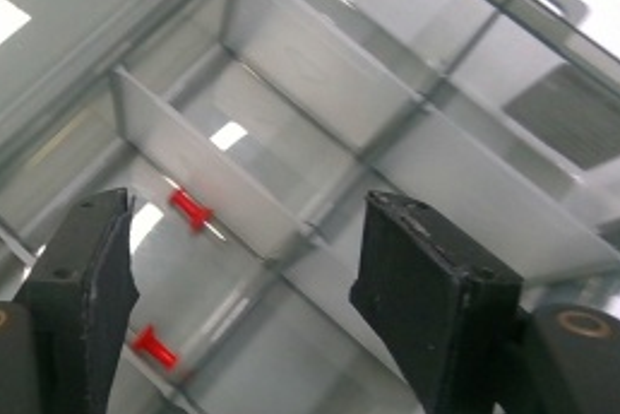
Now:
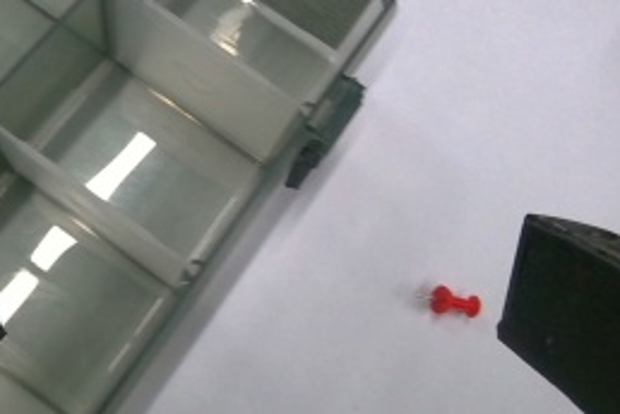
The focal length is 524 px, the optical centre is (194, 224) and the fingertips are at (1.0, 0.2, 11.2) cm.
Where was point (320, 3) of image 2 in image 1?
[588, 129]
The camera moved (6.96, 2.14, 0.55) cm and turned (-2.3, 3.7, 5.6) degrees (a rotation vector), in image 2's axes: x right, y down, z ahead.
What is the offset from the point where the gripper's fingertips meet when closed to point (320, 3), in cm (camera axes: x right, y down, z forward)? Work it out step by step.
In image 1: (588, 129)
Lens distortion: small
Without the rotation = (588, 129) rotated by (2.3, -3.7, -5.6) degrees = (529, 77)
Parallax in x = 529 - 320 = 209 px
Pixels from centre = 529 - 194 = 335 px
Depth = (focal length * move right - pixels from centre * move ahead) / parallax = (524 * 6.96 - 335 * 0.55) / 209 = (3647.04 - 184.25) / 209 = 3462.79 / 209 = 16.6 cm
Right of the camera = (x - centre x) * depth / focal length = (320 - 194) * 16.6 / 524 = 4.0 cm
Down from the camera = (y - centre y) * depth / focal length = (3 - 224) * 16.6 / 524 = -7.0 cm
From the fingertips = (right, down, depth) - fingertips = (4.0, -7.0, 16.6) - (1.0, 0.2, 11.2) = (3.0, -7.2, 5.4) cm
Between the fingers? no
